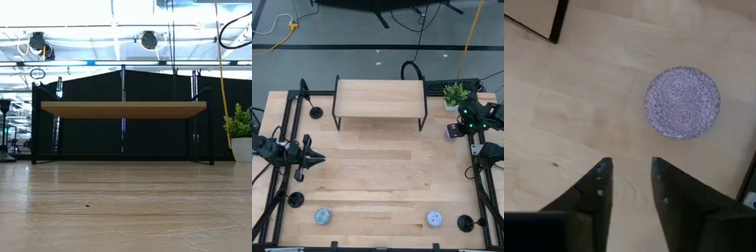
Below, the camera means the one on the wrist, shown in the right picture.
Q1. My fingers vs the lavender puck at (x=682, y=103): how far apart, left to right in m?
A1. right by 0.050 meters

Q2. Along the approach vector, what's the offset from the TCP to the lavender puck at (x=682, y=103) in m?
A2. 0.086 meters

